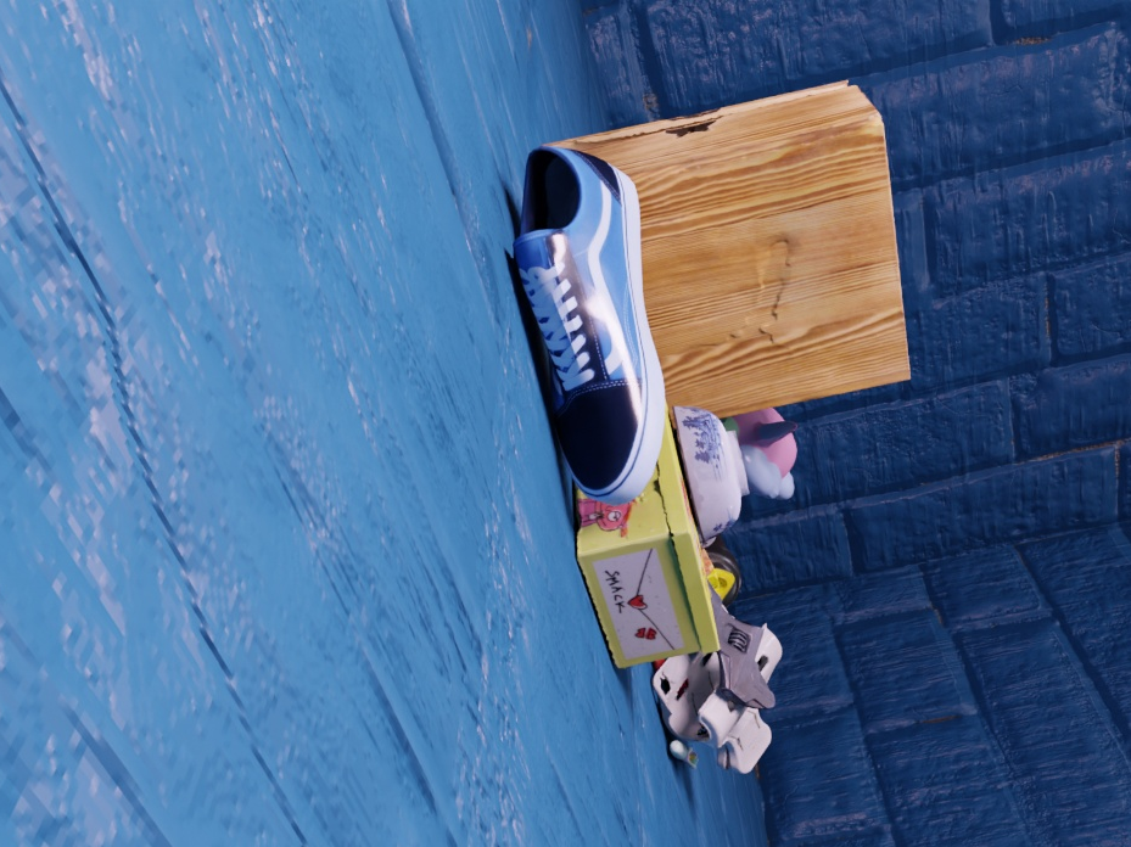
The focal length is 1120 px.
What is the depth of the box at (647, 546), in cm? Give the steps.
Edges: (663, 436), (719, 649)
Real size ~ 16.2 cm
Apparent size = sqrt((719 - 663)**2 + (649 - 436)**2) = 220 px
Distance = focal length * real size / apparent size = 1120 * 16.2 / 220 = 82.5 cm
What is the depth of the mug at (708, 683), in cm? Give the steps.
Edges: (717, 605), (717, 749)
Real size ~ 14.6 cm
Apparent size = 749 - 605 = 144 px
Distance = focal length * real size / apparent size = 1120 * 14.6 / 144 = 113.6 cm
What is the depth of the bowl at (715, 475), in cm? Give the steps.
Edges: (676, 406), (707, 544)
Real size ~ 11.3 cm
Apparent size = sqrt((707 - 676)**2 + (544 - 406)**2) = 141 px
Distance = focal length * real size / apparent size = 1120 * 11.3 / 141 = 89.8 cm
